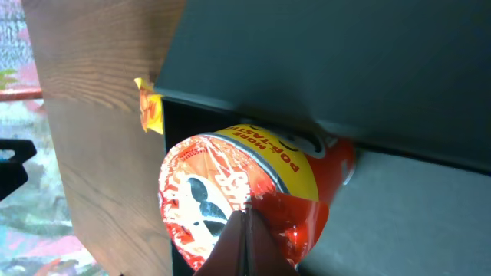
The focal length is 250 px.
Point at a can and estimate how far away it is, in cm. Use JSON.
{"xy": [275, 171], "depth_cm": 9.2}
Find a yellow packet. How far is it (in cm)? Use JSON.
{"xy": [150, 99], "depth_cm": 25.9}
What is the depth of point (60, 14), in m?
0.452
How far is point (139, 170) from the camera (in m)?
0.376
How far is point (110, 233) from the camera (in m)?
0.537
